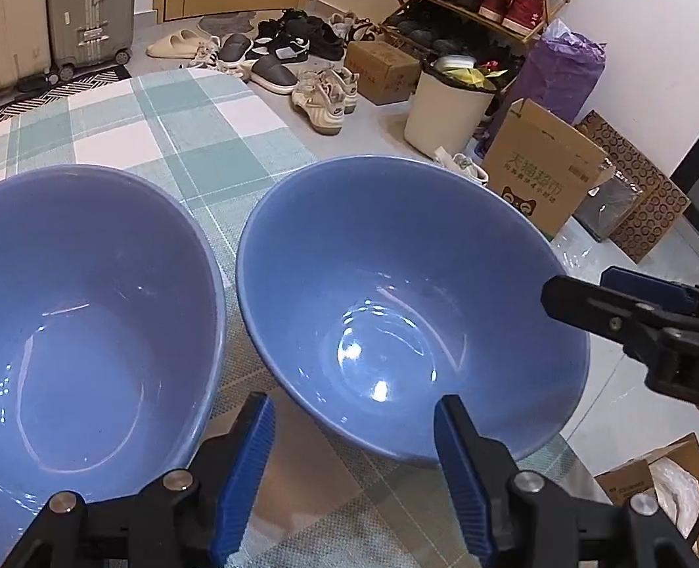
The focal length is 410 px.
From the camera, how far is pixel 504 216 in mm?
256

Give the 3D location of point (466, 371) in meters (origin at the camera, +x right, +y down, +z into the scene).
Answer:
(0.075, 0.056, 0.249)

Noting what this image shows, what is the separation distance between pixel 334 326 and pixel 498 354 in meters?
0.108

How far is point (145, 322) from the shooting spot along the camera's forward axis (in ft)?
0.719

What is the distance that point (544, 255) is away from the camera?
0.238 metres

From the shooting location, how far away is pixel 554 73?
1229 millimetres

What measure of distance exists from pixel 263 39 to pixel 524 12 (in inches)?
51.64

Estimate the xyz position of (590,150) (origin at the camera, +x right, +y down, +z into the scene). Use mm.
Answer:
(835, -471, 1170)

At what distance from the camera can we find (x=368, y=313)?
0.878 ft

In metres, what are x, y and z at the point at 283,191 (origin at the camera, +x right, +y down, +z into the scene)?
(-0.038, -0.053, 0.224)

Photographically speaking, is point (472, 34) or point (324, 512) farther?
point (472, 34)

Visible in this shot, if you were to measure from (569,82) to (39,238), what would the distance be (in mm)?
1694

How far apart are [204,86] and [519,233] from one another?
0.459m

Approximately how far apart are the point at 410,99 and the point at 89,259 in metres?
1.929

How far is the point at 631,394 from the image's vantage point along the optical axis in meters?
1.094

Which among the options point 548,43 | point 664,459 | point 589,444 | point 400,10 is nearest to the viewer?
point 664,459

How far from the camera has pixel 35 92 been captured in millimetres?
1329

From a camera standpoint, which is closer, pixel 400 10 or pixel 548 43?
pixel 548 43

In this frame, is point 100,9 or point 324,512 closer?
point 324,512

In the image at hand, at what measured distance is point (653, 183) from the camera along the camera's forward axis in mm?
1323

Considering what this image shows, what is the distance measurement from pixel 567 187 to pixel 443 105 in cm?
53.6

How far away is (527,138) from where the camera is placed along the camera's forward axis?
49.08 inches

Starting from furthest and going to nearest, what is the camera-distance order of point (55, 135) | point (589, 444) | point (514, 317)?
point (589, 444)
point (55, 135)
point (514, 317)
